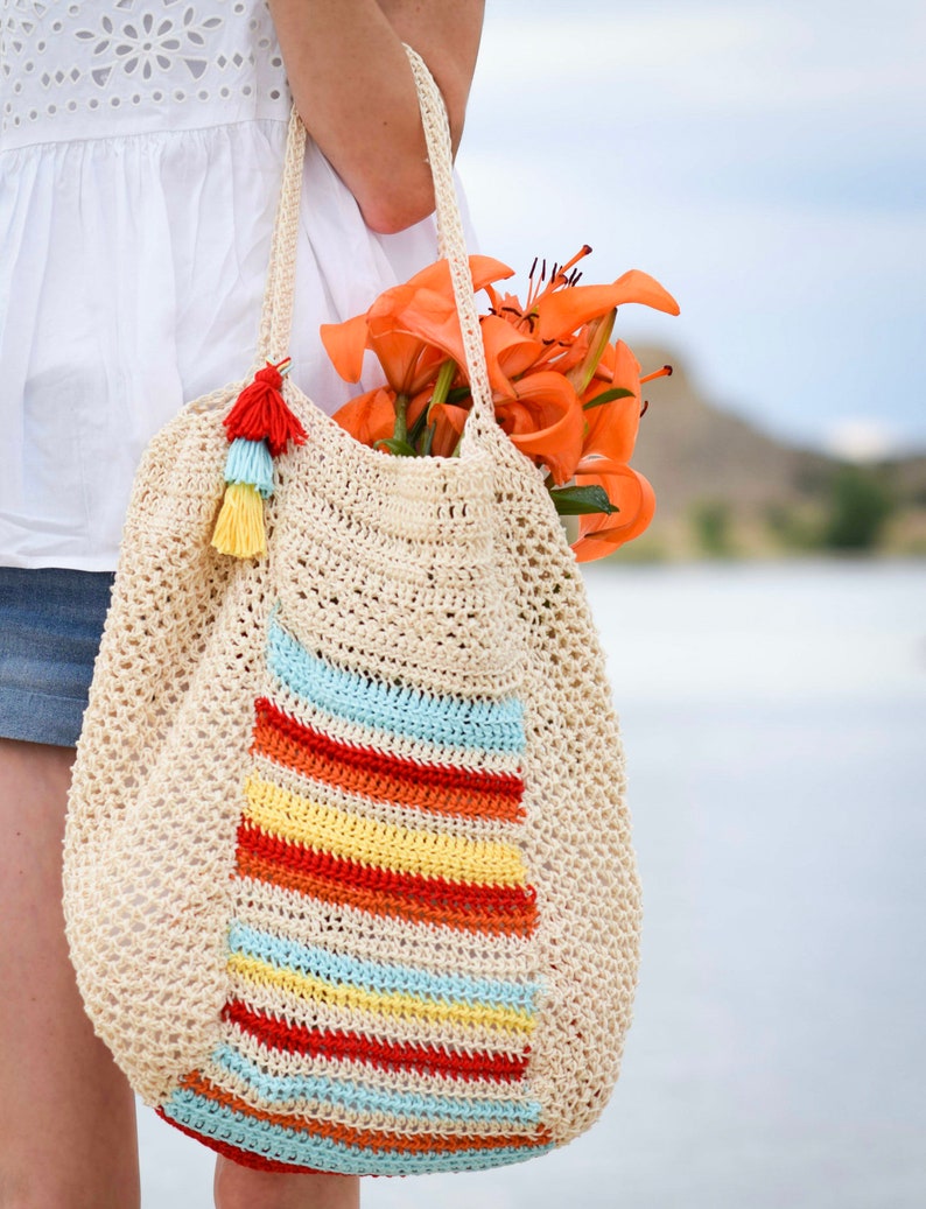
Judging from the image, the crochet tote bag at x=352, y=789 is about 65 cm long.
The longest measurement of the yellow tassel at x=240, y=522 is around 5 cm.
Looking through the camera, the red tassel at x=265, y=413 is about 129 cm away.
